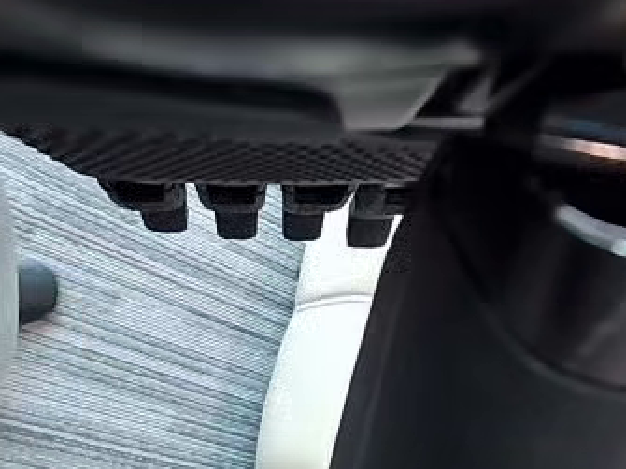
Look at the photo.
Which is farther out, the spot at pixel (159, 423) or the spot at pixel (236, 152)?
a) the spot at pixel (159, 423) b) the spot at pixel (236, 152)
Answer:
a)
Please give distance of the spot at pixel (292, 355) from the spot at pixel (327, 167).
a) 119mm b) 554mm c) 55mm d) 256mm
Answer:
b)
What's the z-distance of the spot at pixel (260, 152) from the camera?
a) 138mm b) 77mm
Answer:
b)
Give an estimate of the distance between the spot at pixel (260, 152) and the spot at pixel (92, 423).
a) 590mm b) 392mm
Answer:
a)
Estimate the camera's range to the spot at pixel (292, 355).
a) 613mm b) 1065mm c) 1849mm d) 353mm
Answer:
a)
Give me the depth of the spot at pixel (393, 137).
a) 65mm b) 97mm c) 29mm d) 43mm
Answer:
a)
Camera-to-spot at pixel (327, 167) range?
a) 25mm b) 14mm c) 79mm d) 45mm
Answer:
c)
